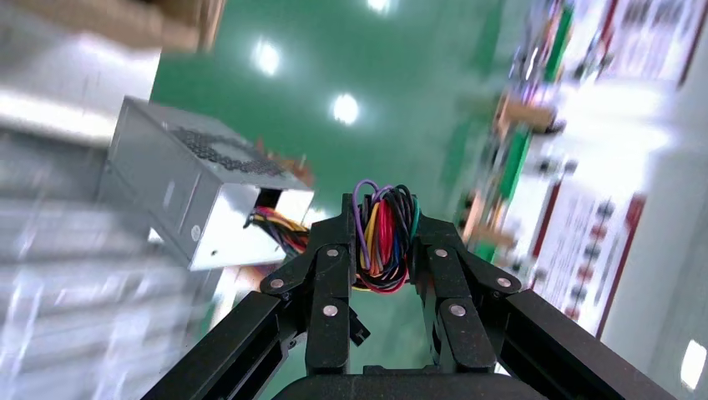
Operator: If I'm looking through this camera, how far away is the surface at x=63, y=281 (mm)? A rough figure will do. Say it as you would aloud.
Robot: Four hundred fifty-eight millimetres.
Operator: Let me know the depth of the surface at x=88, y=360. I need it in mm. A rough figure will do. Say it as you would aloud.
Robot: Five hundred thirteen millimetres.
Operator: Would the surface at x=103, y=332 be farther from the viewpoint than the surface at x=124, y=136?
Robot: Yes.
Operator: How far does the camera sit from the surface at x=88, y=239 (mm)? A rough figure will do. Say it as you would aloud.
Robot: Four hundred seventy-three millimetres.
